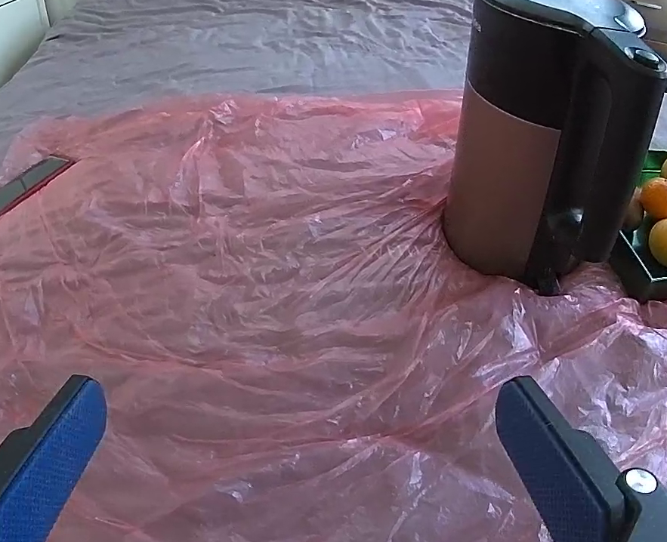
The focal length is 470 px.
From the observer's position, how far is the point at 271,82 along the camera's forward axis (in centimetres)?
67.3

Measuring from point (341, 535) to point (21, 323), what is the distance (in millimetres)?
315

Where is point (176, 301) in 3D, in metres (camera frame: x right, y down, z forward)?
(-0.126, 0.025, 0.358)

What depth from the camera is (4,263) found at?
0.385m

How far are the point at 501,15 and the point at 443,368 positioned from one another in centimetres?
23.1

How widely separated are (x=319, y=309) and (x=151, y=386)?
13.5cm

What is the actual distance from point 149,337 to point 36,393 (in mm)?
102

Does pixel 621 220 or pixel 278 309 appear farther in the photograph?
pixel 278 309

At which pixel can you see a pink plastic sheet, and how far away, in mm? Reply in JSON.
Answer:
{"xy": [217, 281], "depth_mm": 372}

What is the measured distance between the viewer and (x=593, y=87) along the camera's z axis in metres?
0.232

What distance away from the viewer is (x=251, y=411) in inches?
11.09

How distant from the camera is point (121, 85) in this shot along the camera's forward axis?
72.9 cm

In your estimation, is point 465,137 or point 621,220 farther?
point 465,137

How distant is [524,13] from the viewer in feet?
0.766

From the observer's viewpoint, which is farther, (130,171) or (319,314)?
(130,171)

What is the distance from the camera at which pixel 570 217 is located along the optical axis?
307 mm

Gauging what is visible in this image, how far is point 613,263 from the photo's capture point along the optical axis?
373mm

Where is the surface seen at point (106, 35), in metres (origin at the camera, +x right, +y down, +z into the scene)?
(-0.617, -0.648, 1.050)
